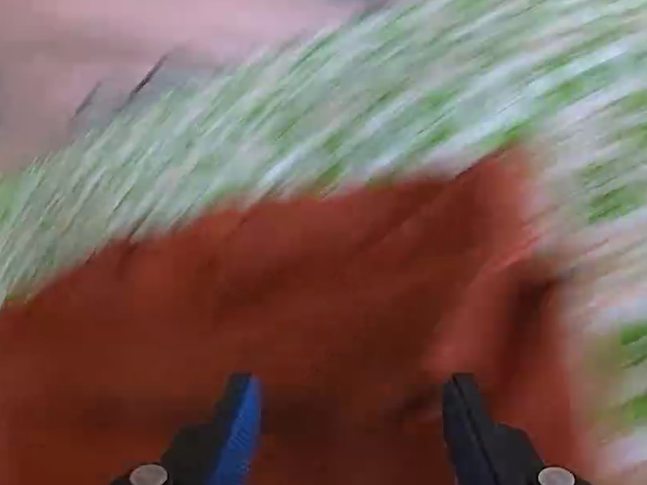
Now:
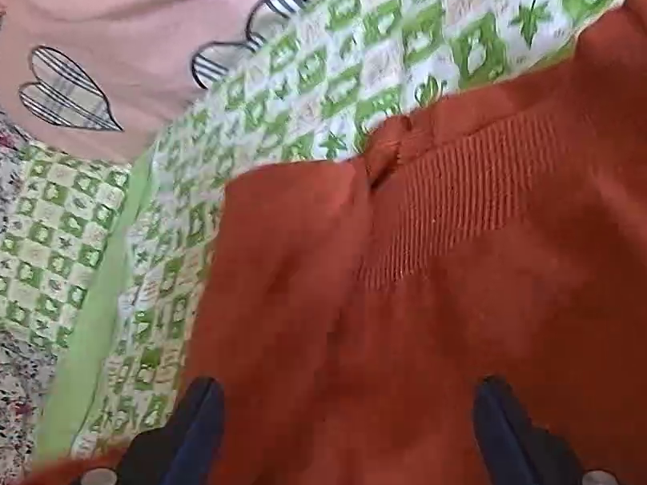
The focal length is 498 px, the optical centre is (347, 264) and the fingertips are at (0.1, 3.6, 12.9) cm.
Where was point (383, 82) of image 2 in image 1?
[240, 173]
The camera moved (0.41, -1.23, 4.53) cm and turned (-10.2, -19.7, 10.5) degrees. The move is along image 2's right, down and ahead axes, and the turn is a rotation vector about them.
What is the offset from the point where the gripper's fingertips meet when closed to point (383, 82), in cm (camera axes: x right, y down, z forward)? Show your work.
In image 1: (240, 173)
Lens distortion: small
With the camera's turn undone = (240, 173) rotated by (10.2, 19.7, -10.5) degrees = (388, 86)
Disparity in x = 388 - 383 = 5 px, too small to triangulate
Depth by eye ≈ 31.2 cm
Right of the camera ≈ 2.4 cm
Down from the camera ≈ -11.9 cm
Offset = (right, down, depth) - fingertips = (2.4, -11.9, 31.2) - (0.1, 3.6, 12.9) = (2.3, -15.5, 18.3) cm
Between the fingers? no
